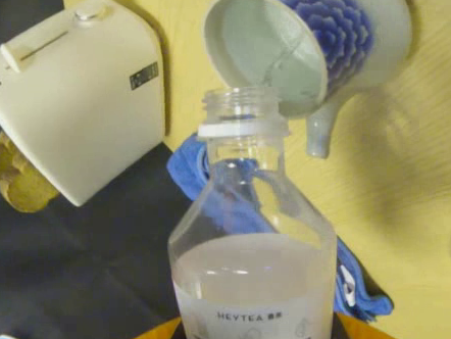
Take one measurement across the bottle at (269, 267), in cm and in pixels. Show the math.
Actual size ≈ 5.4 cm
Endpoints: (172, 264), (334, 270)
Apparent size = √((334 - 172)² + (270 - 264)²) = 162 px
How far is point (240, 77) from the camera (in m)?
0.15
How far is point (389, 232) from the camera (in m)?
0.27
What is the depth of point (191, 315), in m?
0.10
